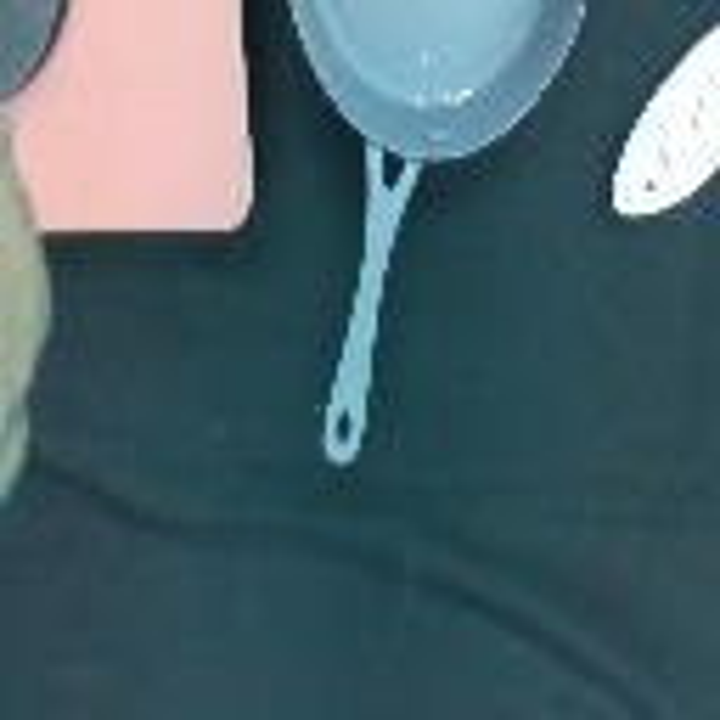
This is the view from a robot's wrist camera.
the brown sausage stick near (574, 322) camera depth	brown sausage stick not found
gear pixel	no gear in this image
